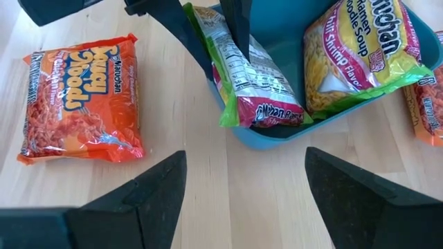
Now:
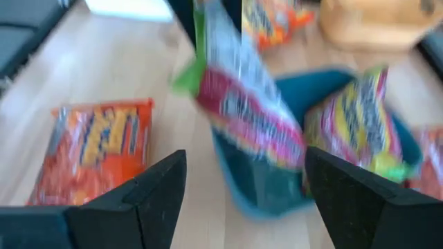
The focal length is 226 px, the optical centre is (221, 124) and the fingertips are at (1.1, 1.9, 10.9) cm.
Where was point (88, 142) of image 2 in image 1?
[69, 84]
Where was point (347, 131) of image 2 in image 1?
[354, 39]
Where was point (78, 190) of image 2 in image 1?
[68, 135]
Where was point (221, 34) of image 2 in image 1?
out of view
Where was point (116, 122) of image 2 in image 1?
[96, 61]
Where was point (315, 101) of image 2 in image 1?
[316, 16]
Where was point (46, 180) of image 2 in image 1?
[33, 129]
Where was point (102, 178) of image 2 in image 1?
[91, 120]
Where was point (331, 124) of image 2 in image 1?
[335, 36]
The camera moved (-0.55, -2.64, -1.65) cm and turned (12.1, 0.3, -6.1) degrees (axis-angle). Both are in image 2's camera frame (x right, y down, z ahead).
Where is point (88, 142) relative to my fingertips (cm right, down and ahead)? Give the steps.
Same point in image 1: (69, 84)
Lens distortion: small
Corrected for the turn = (69, 84) rotated by (-12.1, -0.3, 6.1) degrees = (73, 116)
Parallax in y = 116 − 142 = -26 px
Pixels from centre = 116 − 124 = -8 px
Depth = (focal length × move down − pixels from centre × move ahead) / parallax = (226 × (-2.64) − (-8) × (-1.65)) / (-26) = (-596.64 − 13.2) / (-26) = -609.84 / (-26) = 23.5 cm
Right of the camera = (x − centre x) × depth / focal length = (88 − 221) × 23.5 / 226 = -13.8 cm
Down from the camera = (y − centre y) × depth / focal length = (142 − 124) × 23.5 / 226 = 1.9 cm
Offset = (right, down, depth) − fingertips = (-13.8, 1.9, 23.5) − (1.1, 1.9, 10.9) = (-14.9, 0.0, 12.6) cm
Between the fingers? no
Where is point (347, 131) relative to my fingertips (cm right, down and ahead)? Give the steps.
Same point in image 1: (354, 39)
Lens distortion: small
Corrected for the turn = (354, 39) rotated by (-12.1, -0.3, 6.1) degrees = (352, 104)
Parallax in y = 104 − 131 = -27 px
Pixels from centre = 104 − 124 = -20 px
Depth = (focal length × move down − pixels from centre × move ahead) / parallax = (226 × (-2.64) − (-20) × (-1.65)) / (-27) = (-596.64 − 33) / (-27) = -629.64 / (-27) = 23.3 cm
Right of the camera = (x − centre x) × depth / focal length = (347 − 221) × 23.3 / 226 = 13.0 cm
Down from the camera = (y − centre y) × depth / focal length = (131 − 124) × 23.3 / 226 = 0.7 cm
Offset = (right, down, depth) − fingertips = (13.0, 0.7, 23.3) − (1.1, 1.9, 10.9) = (11.9, -1.2, 12.4) cm
Between the fingers? no
